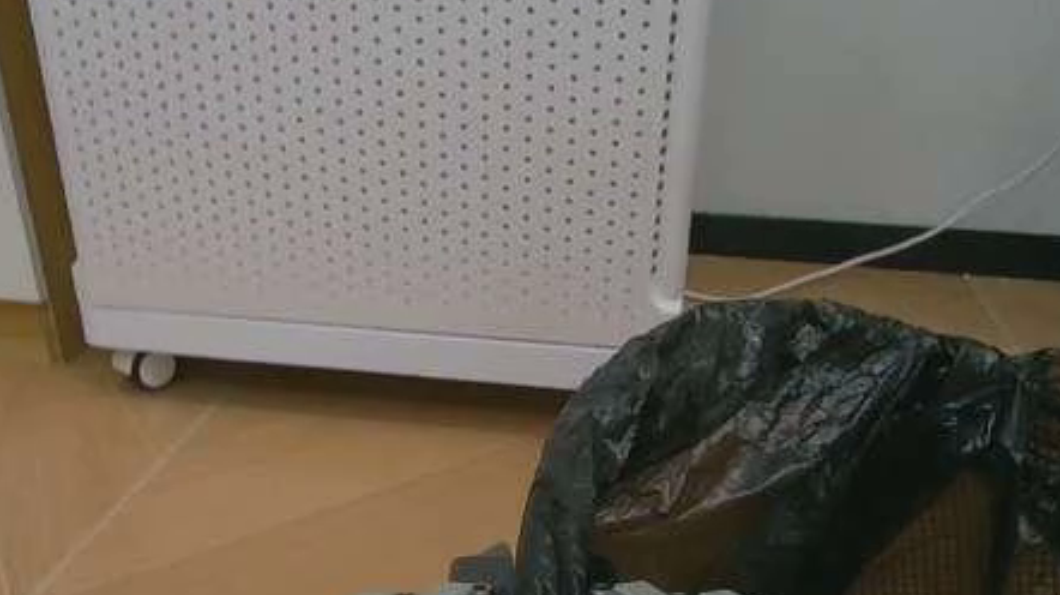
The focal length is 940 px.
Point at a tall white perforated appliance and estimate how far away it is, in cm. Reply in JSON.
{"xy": [372, 20], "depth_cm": 72.8}
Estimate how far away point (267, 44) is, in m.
0.75
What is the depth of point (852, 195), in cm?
123.1
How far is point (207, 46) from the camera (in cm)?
76.4
